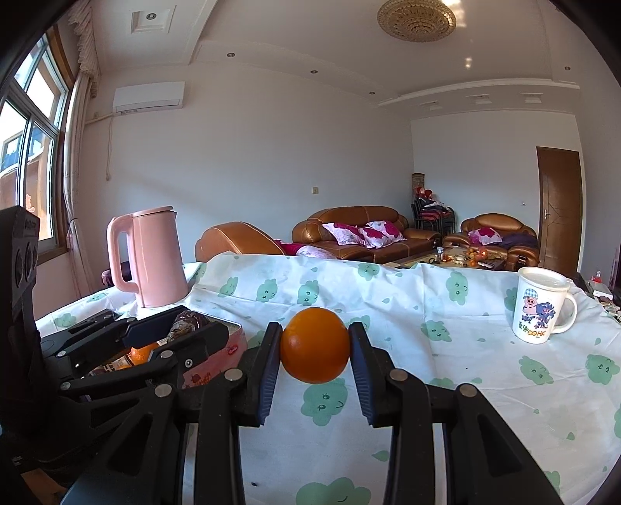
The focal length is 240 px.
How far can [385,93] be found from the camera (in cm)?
308.2

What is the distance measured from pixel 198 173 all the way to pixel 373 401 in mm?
2630

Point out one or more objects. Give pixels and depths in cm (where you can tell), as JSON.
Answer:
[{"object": "tablecloth", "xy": [427, 311], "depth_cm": 37.4}, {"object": "white cartoon mug", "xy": [542, 307]}, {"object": "tin", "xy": [233, 344]}, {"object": "brown fruit", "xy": [186, 321], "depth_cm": 13.8}]

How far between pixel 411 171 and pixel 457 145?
44.32 inches

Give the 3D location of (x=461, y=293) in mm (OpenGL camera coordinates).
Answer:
(263, -45, -363)

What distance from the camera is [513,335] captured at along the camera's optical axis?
0.26m

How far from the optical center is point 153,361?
0.09 m

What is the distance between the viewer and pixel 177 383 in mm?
87

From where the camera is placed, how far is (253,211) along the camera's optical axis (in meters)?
2.61

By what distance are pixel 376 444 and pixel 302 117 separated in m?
3.35

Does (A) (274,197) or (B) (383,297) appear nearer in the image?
(B) (383,297)

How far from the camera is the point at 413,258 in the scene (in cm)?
279.8

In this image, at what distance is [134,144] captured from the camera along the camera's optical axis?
165.1 cm

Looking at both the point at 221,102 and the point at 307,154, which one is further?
the point at 307,154

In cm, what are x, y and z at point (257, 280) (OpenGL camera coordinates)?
(-12.3, -2.8, -50.8)

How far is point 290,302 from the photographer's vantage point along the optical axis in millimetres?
451

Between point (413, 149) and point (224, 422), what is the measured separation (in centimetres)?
522.2

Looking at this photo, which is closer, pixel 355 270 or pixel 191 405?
pixel 191 405
